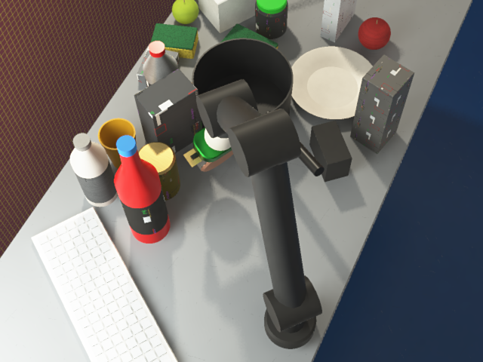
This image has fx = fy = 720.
**Question:** From this vantage point, how far off is the sponge at (177, 38)? Tell me briefly.
**Answer:** It's roughly 158 centimeters from the lens.

**Question:** How far into the scene is the keyboard at (100, 292), counting from the camera? Tell me briefly.
**Answer:** 132 centimeters.

**Question:** Point (18, 53) nearer to the lens than point (256, 43)?
**Answer:** no

